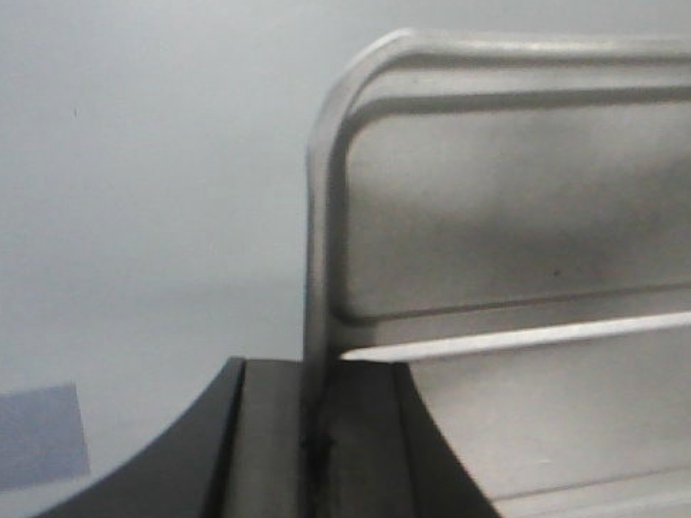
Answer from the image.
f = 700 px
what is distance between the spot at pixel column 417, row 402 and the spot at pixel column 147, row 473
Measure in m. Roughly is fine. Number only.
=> 0.04
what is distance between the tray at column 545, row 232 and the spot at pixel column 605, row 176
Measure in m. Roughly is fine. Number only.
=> 0.02
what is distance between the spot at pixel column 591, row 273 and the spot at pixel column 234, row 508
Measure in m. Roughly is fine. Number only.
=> 0.11
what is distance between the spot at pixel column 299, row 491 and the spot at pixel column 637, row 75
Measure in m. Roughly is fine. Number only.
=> 0.11
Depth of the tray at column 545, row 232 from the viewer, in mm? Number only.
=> 161
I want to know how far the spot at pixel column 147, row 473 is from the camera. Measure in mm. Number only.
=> 80
